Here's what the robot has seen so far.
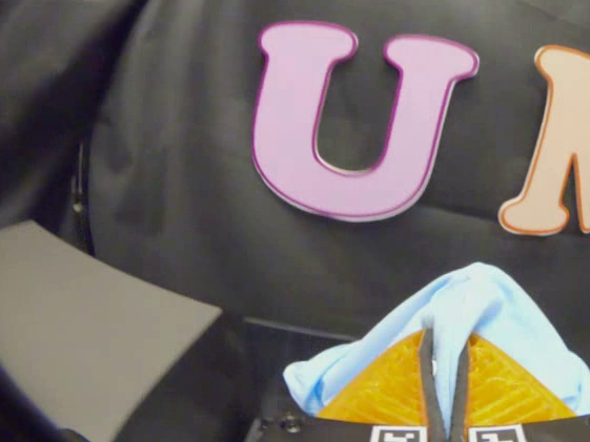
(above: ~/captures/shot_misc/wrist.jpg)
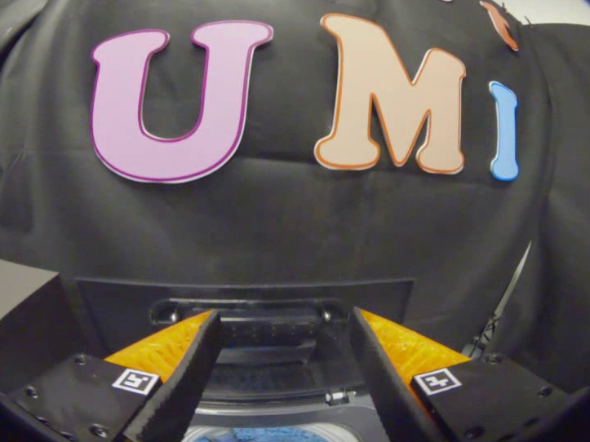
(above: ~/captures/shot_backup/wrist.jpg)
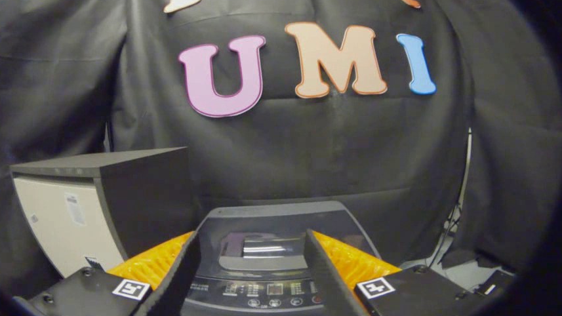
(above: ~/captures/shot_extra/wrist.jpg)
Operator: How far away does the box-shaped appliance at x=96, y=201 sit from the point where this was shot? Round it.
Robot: 18 cm
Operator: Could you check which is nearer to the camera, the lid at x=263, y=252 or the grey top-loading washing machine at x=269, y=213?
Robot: the lid
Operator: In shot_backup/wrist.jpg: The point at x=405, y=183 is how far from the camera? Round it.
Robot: 42 cm
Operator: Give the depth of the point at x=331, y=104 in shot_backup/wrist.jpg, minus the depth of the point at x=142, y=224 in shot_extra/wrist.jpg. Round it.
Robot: 11 cm
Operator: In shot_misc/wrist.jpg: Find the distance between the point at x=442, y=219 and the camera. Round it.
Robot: 41 cm
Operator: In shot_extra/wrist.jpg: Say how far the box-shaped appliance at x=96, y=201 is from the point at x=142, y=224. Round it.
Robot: 9 cm
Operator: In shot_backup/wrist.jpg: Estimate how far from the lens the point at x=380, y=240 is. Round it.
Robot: 44 cm
